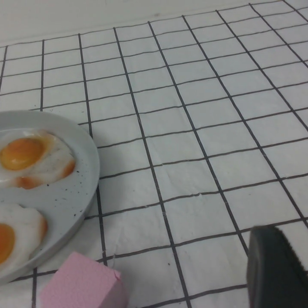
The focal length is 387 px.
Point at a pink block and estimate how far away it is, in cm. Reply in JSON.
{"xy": [82, 284], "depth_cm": 21.8}
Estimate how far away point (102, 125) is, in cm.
37.8
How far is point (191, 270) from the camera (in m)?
0.255
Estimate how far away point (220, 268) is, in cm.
25.4
